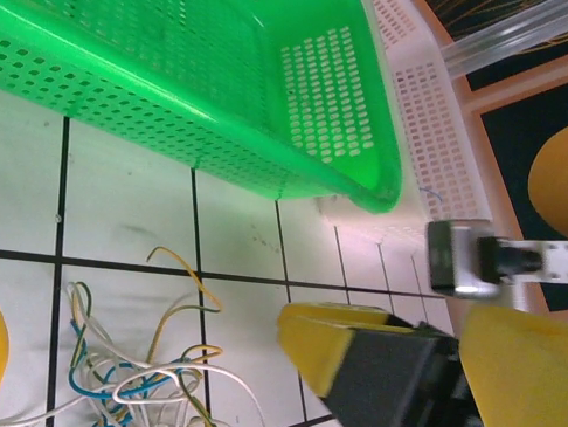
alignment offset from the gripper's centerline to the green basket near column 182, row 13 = Left 38 mm, up 12 mm
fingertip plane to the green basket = 320 mm
